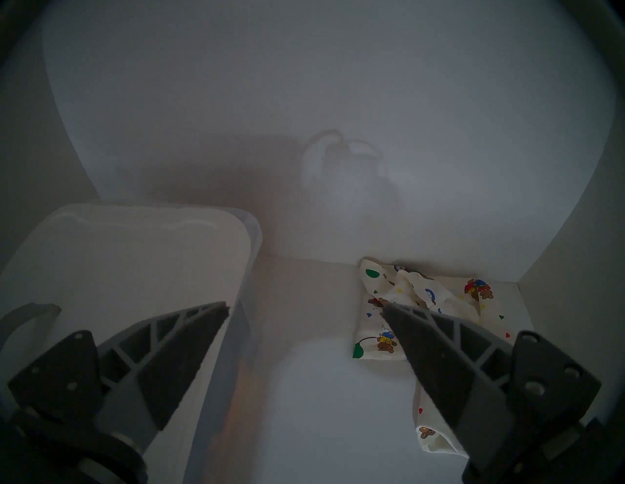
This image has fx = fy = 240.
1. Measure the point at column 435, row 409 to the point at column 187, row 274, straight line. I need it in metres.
About 0.378 m.
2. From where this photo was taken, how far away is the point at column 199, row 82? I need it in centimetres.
About 29.3 cm.
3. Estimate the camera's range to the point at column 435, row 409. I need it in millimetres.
About 303 mm.
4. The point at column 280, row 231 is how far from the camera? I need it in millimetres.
About 472 mm.
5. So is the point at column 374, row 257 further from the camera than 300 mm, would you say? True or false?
True.
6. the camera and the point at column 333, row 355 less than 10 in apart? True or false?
False.
